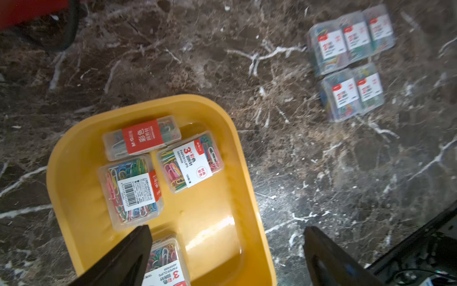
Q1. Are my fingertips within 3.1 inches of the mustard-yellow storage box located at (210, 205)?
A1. no

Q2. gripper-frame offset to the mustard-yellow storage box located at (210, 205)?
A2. left: 0.9 inches, then down: 3.2 inches, then forward: 3.8 inches

